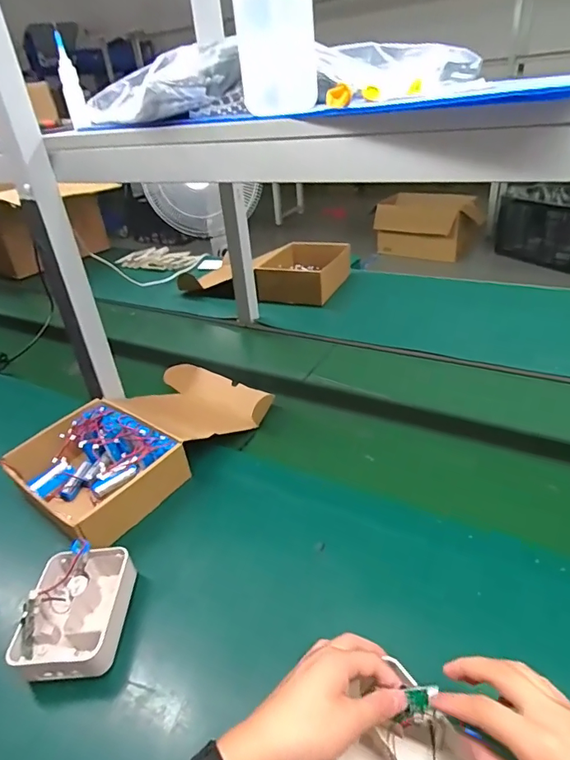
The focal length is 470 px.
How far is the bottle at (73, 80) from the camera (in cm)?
65.1
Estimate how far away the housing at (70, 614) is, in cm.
52.0
